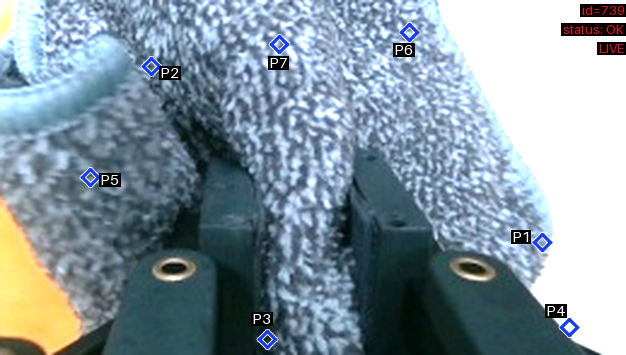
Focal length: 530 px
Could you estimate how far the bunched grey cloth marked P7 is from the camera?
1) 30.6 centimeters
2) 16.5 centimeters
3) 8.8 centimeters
3

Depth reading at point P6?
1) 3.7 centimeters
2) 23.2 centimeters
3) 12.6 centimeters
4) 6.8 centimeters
3

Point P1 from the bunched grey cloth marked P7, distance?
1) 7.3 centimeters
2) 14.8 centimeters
1

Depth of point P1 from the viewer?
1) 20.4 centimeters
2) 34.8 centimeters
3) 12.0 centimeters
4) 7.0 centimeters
3

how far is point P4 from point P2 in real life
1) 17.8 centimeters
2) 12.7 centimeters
1

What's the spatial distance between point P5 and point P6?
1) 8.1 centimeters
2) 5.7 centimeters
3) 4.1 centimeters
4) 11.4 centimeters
1

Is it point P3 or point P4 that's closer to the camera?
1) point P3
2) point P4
1

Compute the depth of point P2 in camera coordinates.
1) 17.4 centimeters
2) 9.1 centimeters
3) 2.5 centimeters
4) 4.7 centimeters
2

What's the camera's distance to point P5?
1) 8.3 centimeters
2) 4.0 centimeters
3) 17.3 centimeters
1

